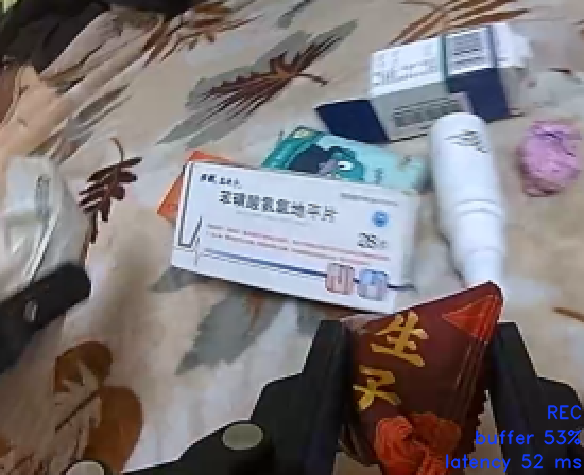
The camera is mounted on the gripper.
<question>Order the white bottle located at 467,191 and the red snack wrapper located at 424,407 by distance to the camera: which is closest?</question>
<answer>red snack wrapper</answer>
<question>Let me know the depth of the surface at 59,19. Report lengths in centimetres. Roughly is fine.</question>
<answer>62</answer>
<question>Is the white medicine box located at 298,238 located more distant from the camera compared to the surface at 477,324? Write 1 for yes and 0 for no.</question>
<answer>1</answer>
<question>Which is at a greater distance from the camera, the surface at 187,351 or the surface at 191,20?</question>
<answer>surface at 191,20</answer>
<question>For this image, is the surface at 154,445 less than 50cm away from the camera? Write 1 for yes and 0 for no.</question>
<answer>1</answer>
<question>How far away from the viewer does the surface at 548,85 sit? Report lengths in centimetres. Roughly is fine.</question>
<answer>25</answer>
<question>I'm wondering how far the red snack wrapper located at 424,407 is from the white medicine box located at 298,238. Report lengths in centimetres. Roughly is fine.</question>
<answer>13</answer>
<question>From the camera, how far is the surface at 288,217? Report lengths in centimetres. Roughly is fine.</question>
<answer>22</answer>
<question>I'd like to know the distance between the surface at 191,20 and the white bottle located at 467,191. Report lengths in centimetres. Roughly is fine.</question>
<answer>45</answer>
